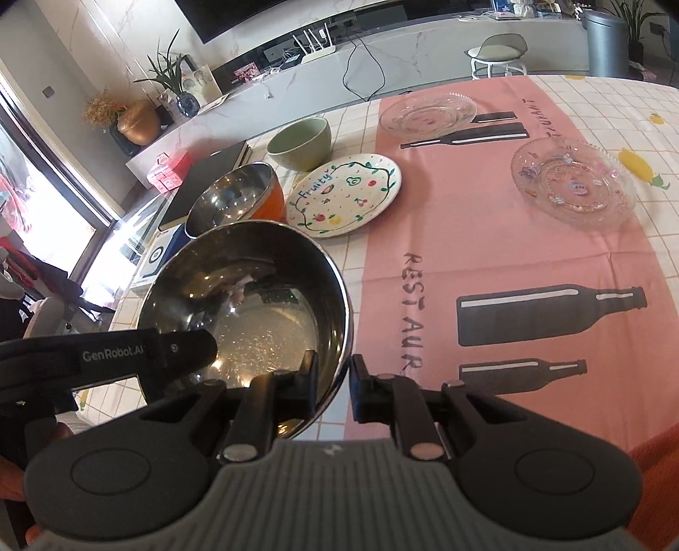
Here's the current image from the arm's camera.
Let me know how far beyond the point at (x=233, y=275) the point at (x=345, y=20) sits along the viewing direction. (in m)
1.09

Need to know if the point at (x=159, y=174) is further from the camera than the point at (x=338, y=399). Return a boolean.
True

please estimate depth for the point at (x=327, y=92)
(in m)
1.44

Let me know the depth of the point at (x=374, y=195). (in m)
0.34

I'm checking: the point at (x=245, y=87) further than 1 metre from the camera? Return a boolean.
True

